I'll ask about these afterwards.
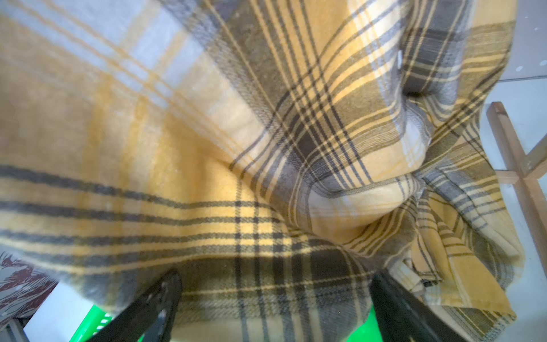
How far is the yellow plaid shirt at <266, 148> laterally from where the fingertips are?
Left: 0.6 centimetres
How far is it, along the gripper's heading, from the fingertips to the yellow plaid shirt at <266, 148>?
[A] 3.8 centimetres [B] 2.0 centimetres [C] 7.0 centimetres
[C] 7.0 centimetres
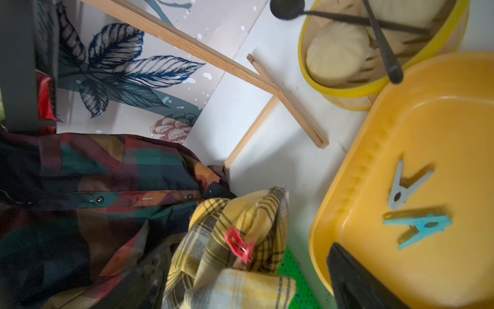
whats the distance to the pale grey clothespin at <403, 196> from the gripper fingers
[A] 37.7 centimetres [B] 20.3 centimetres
[B] 20.3 centimetres
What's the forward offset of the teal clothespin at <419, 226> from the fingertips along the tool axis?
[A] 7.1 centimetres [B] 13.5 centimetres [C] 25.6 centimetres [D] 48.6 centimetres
[A] 7.1 centimetres
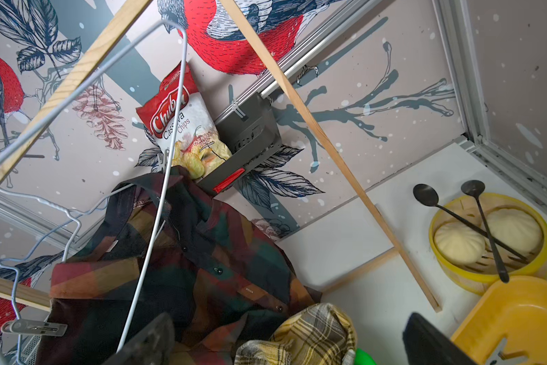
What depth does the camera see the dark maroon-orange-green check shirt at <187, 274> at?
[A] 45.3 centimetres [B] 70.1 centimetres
[A] 45.3 centimetres
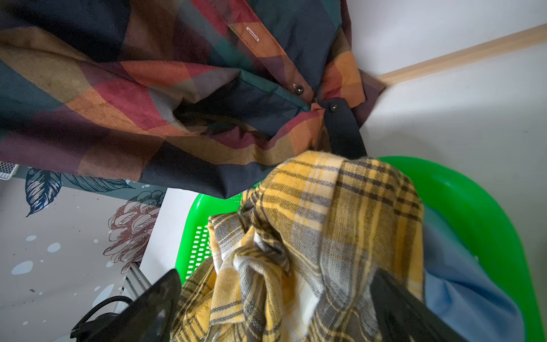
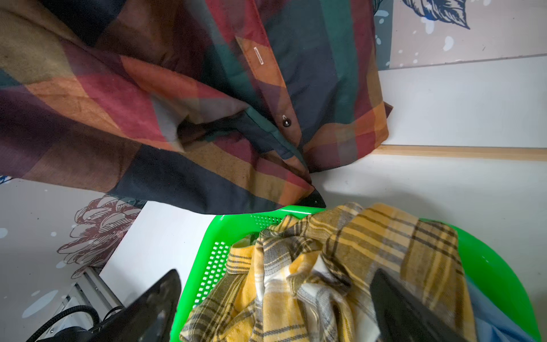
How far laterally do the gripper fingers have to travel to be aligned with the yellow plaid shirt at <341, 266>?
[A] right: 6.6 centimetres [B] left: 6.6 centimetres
[A] right: 6.6 centimetres
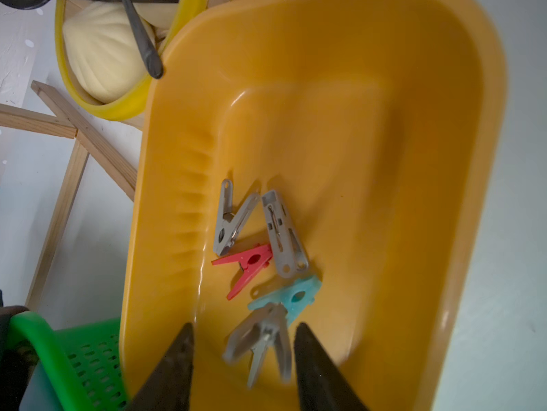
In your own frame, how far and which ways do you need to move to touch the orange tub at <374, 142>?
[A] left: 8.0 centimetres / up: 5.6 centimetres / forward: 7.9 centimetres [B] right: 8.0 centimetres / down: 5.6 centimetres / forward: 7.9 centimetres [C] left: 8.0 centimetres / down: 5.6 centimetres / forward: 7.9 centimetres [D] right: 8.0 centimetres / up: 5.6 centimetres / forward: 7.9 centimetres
[D] right: 8.0 centimetres / up: 5.6 centimetres / forward: 7.9 centimetres
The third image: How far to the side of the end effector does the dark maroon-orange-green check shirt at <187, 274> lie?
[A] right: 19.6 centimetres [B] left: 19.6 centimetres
[B] left: 19.6 centimetres
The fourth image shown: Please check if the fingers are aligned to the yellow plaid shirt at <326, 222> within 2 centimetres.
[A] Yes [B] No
[B] No
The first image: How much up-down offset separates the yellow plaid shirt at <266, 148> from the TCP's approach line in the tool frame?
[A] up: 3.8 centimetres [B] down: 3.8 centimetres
[A] up: 3.8 centimetres
